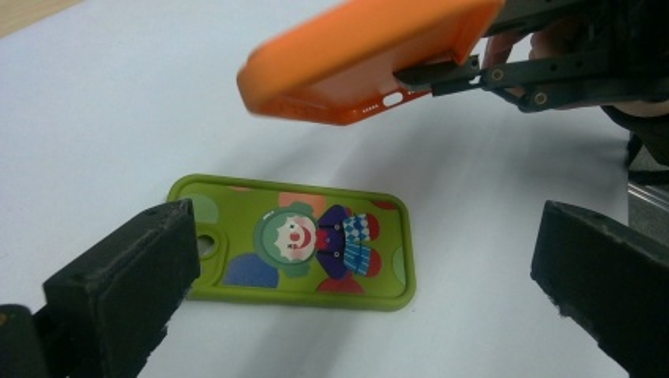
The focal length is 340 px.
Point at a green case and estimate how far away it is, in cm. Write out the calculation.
Location: (305, 246)
Endpoints: (288, 303), (295, 185)
Size in the image = √((295 − 288)² + (303 − 185)²) = 118 px
True size ≈ 7.5 cm
Distance = focal length × true size ÷ size in the image = 340 × 7.5 ÷ 118 = 21.6 cm
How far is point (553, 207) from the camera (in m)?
0.081
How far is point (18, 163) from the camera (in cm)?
21.8
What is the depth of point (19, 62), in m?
0.262
